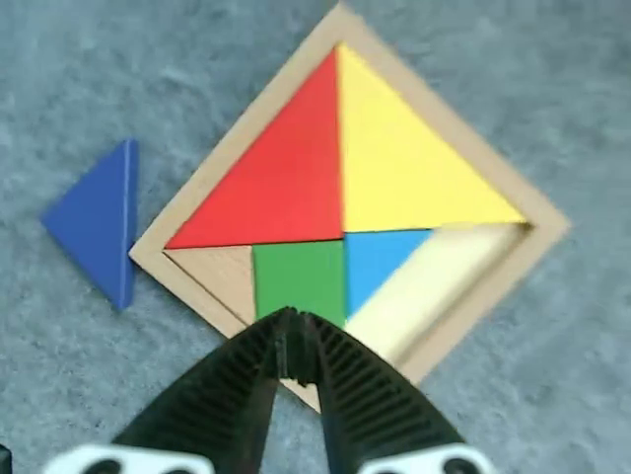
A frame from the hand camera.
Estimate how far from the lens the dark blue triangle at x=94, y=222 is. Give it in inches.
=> ~6.7 inches
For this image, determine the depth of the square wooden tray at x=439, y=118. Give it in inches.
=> ~6.4 inches
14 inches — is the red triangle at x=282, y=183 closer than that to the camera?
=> yes
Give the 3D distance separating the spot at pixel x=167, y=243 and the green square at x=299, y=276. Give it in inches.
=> ~2.1 inches
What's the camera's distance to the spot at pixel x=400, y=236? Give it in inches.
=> ~6.7 inches
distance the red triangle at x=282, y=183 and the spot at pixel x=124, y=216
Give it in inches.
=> ~2.4 inches
